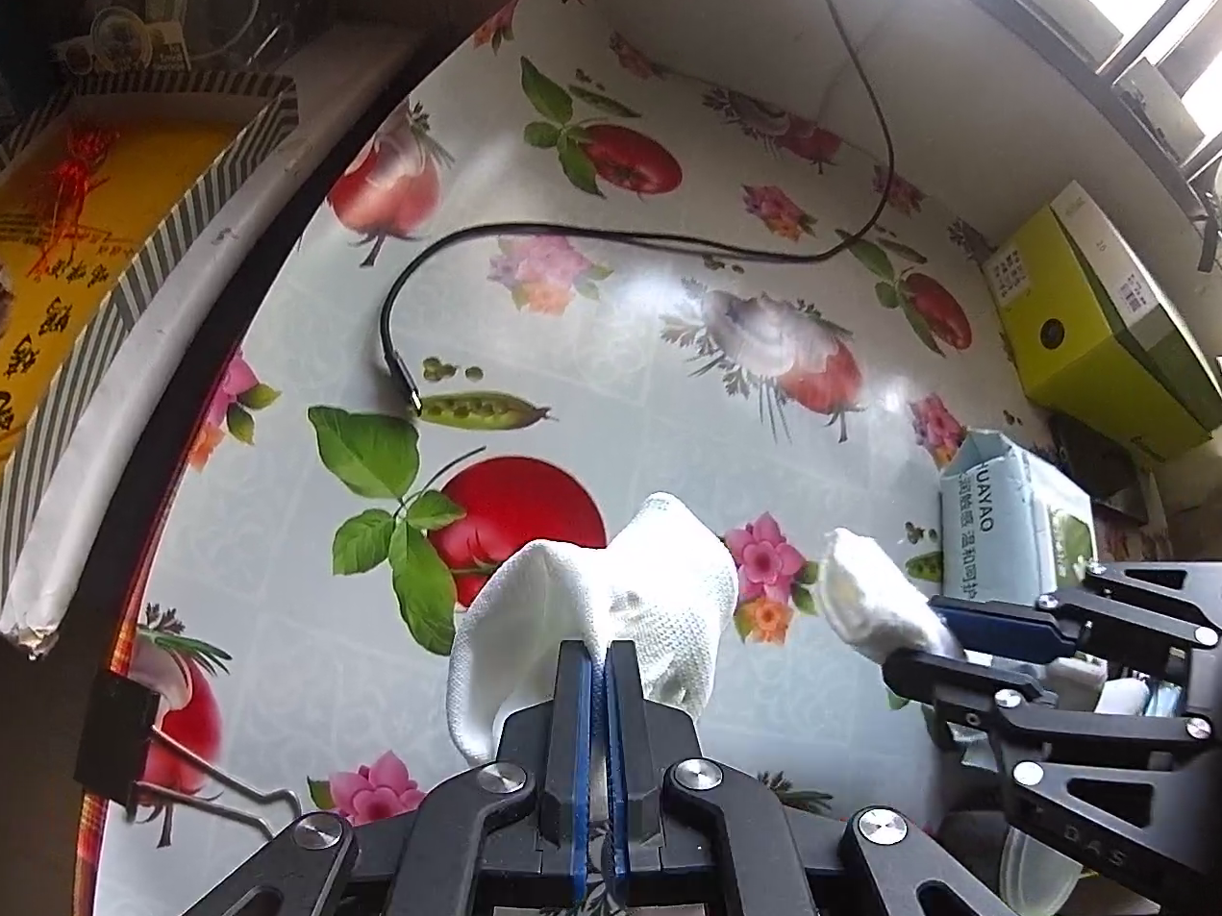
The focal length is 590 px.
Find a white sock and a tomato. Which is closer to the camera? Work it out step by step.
White sock: at (594, 605), depth ≈ 12.0 cm
Tomato: at (522, 513), depth ≈ 22.9 cm
Compare the depths: 12.0 < 22.9
Closer: white sock
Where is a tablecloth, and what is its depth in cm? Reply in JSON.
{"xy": [594, 326], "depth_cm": 26.8}
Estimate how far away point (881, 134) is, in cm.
37.6
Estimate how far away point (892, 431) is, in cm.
30.0
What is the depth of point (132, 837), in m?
0.145
